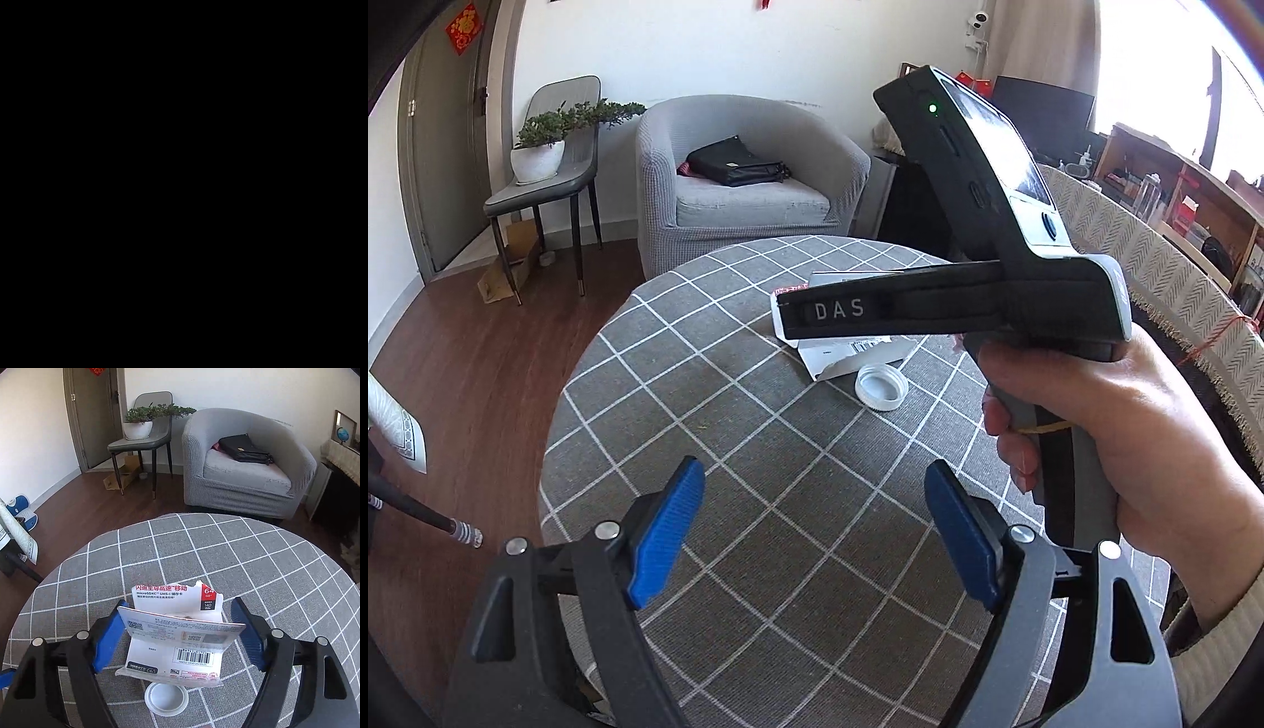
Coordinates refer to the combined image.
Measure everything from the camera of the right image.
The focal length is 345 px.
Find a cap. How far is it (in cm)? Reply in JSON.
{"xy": [881, 388], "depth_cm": 20.7}
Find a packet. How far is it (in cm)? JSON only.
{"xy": [850, 353], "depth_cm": 22.3}
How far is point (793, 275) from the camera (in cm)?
28.6
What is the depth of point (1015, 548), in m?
0.065
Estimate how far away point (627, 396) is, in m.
0.168
